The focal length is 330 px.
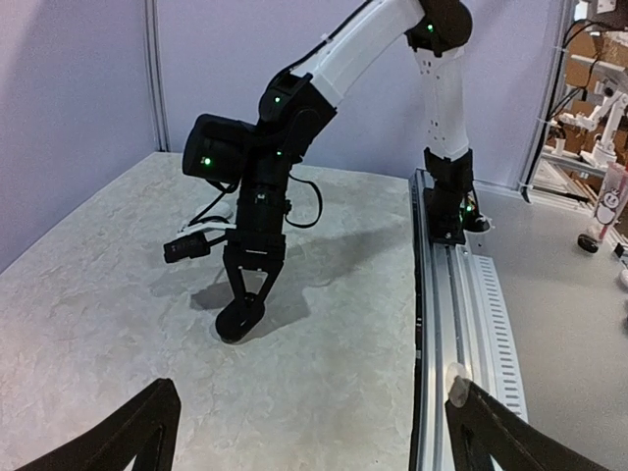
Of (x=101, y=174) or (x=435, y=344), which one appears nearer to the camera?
(x=435, y=344)

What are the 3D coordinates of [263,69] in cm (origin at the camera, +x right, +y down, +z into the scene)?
(-11.8, -39.7, 75.2)

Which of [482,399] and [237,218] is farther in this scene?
[237,218]

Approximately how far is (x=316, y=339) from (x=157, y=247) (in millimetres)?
313

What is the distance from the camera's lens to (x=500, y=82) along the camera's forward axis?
0.64 metres

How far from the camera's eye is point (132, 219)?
586mm

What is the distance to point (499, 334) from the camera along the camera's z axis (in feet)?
1.28

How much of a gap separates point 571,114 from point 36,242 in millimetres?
1625

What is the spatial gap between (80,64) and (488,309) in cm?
91.2

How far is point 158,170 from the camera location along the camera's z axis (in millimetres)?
772

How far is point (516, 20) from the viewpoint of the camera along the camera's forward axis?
54.4cm

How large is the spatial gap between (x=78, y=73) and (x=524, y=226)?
3.371 feet

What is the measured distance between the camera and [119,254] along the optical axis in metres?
0.50

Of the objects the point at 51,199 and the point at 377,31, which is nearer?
the point at 377,31

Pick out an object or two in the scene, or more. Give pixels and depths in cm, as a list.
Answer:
- case [239, 315]: 37.0 cm
- metal rail [461, 294]: 45.4 cm

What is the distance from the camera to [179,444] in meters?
0.27

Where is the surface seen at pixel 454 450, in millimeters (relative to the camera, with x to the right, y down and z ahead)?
(48, 73, 88)

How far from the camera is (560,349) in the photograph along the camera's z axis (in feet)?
1.18
